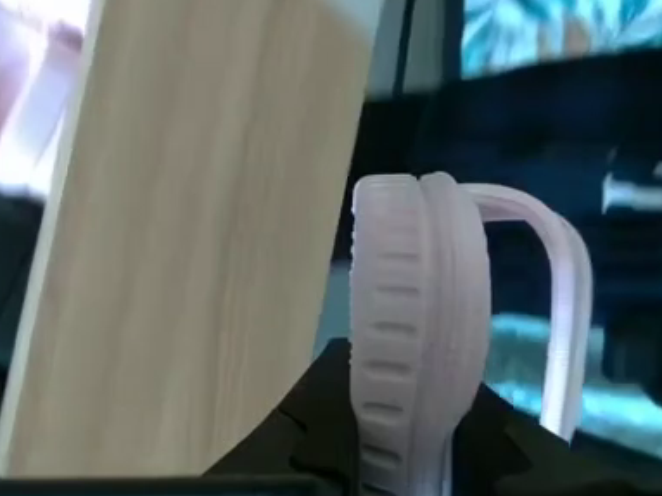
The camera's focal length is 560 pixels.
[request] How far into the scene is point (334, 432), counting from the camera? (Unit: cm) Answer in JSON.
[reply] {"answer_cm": 6.7}
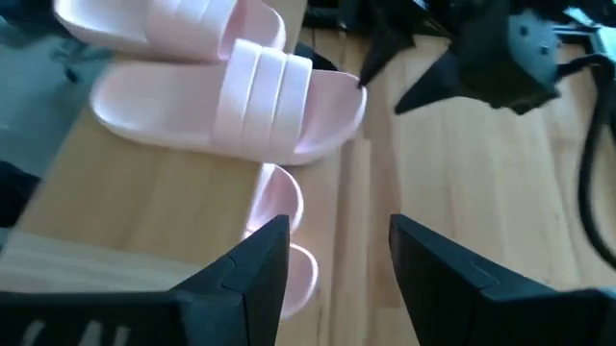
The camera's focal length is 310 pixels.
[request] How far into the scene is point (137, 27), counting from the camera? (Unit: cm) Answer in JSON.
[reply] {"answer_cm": 33.1}
